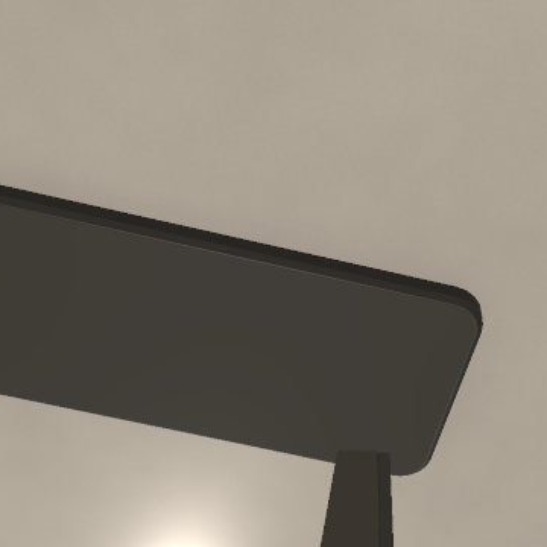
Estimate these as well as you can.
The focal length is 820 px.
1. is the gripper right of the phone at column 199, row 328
Yes.
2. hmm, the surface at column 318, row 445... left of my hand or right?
I'd say left.
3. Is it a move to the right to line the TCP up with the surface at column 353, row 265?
No.
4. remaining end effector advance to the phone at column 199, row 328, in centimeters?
Still 7.7 centimeters.
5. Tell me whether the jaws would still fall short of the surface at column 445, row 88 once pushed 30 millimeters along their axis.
Yes.
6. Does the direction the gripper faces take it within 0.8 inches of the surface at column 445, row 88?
No.
